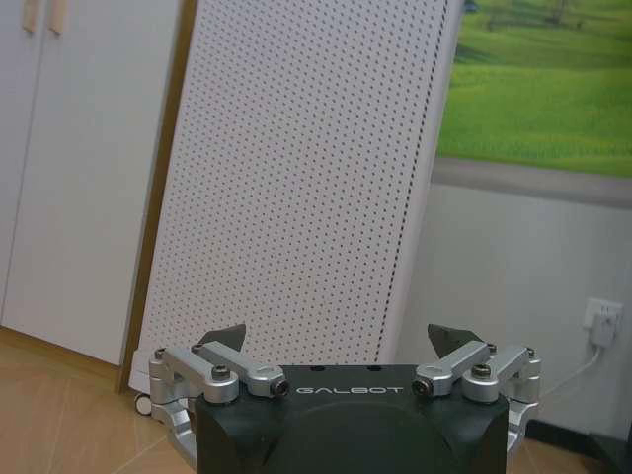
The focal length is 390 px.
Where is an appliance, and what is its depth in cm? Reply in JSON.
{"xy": [307, 178], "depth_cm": 76.4}
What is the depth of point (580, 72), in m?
1.084
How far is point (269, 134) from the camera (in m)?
0.787
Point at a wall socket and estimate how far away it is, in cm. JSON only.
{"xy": [602, 322], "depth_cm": 103.5}
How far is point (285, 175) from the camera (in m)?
0.777
